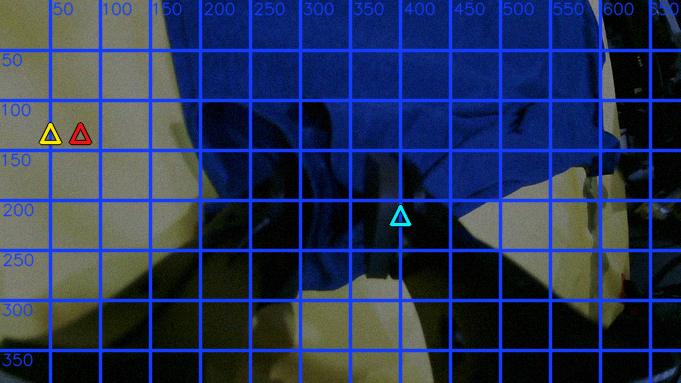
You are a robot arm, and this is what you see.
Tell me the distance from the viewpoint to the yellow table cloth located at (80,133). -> 102mm
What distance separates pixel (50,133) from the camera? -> 97mm
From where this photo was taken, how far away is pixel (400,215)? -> 88mm
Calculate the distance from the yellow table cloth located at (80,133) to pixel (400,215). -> 116mm
